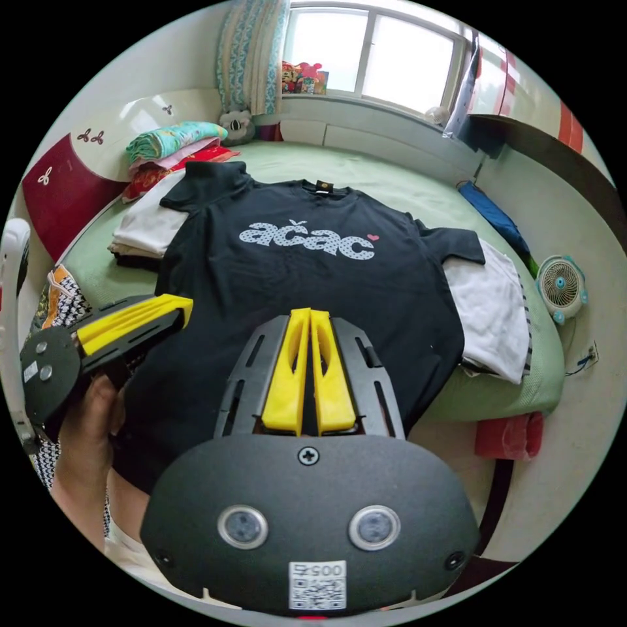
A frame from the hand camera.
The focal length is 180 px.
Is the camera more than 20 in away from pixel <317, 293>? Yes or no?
no
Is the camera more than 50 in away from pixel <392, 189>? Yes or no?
no
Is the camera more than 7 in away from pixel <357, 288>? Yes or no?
yes
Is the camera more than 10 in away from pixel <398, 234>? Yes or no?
yes
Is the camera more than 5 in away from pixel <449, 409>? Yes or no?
yes
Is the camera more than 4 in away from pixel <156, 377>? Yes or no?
yes
